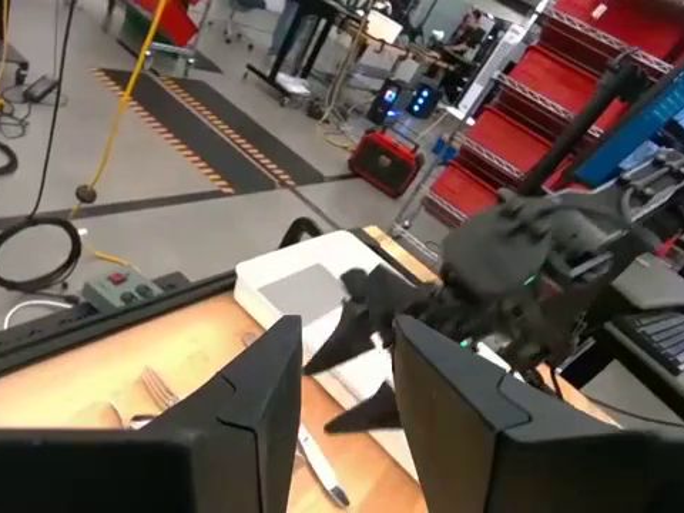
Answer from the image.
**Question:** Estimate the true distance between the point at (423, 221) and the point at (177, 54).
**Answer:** 2442 millimetres

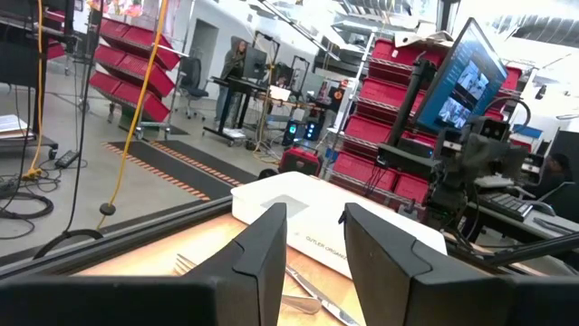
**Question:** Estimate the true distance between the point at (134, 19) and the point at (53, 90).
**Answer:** 1575 millimetres

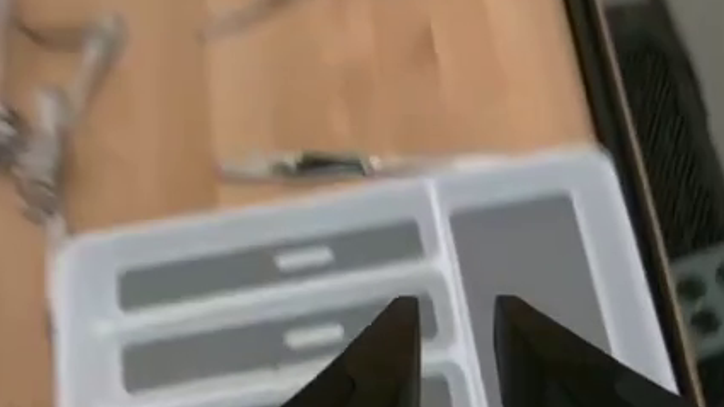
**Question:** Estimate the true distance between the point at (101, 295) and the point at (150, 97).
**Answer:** 164 millimetres

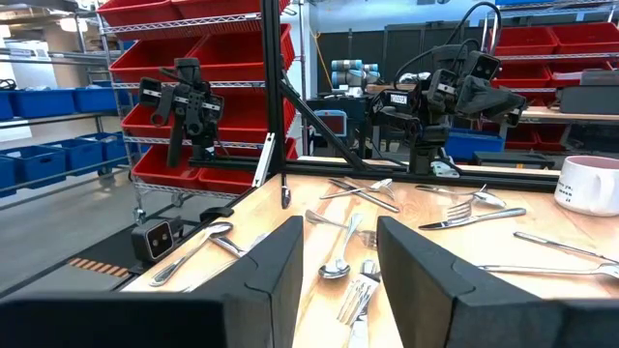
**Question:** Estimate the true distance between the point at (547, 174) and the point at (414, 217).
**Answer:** 402 millimetres

